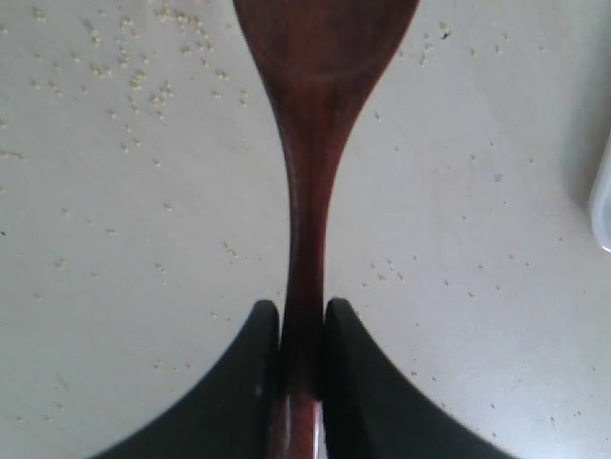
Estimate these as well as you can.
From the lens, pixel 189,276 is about 22.1 centimetres away.
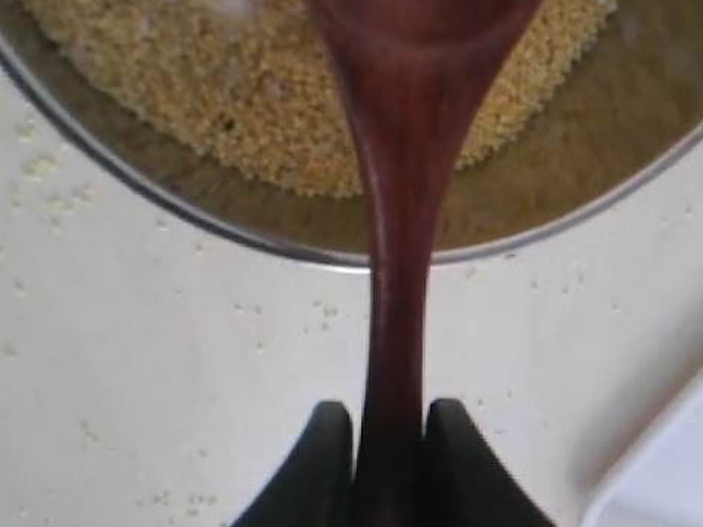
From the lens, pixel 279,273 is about 20.5 centimetres away.
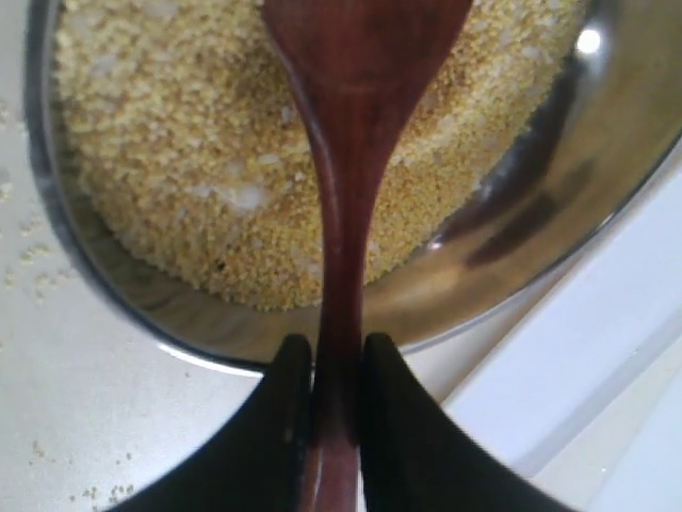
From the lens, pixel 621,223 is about 26.8 centimetres away.
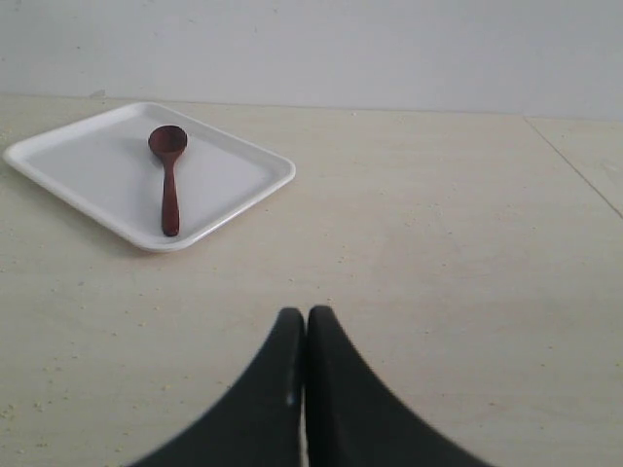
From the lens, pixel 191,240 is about 40.0 centimetres away.
